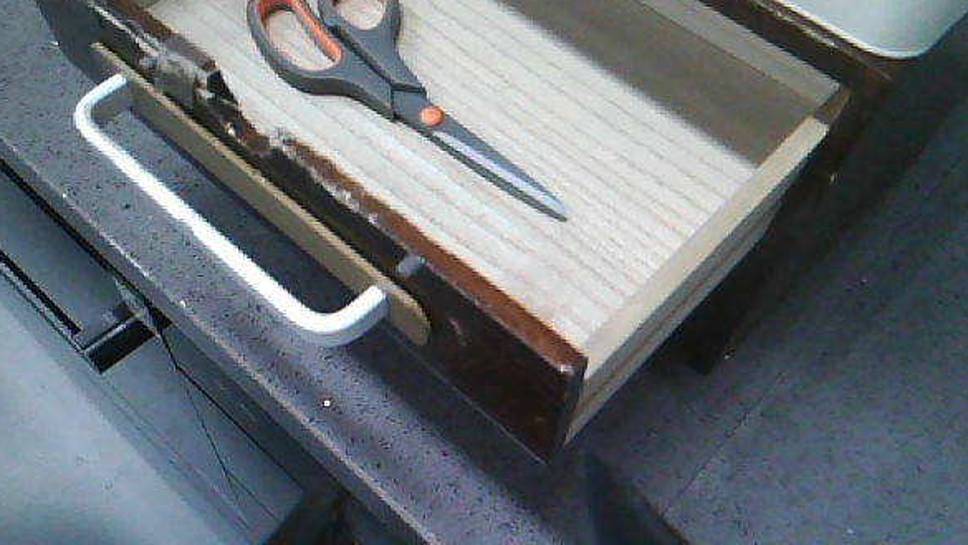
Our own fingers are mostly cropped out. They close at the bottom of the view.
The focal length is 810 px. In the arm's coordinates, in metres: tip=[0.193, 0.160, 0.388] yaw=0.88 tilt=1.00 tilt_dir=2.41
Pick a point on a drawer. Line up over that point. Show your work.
Drawer: pixel (666, 121)
Spot straight below the gripper: below the image
Gap right in the image ≈ 0.103 m
Gap up in the image ≈ 0.254 m
Image right, in the arm's axes = (cos(yaw), sin(yaw)) = (cos(0.88), sin(0.88)) = (0.637, 0.771)
Image up, in the arm's axes = (-sin(yaw), cos(yaw)) = (-0.771, 0.637)
Move = gap right × image right + gap up × image up = 0.103 × (0.637, 0.771) + 0.254 × (-0.771, 0.637) = (-0.130, 0.241) m
Target = tip + move = (0.193, 0.160) + (-0.130, 0.241) = (0.063, 0.401) m
Distance to move = √((-0.130)² + 0.241²) = 0.274 m
Lined up already (within 0.02 m)? 0.274 ≥ 0.02, so no
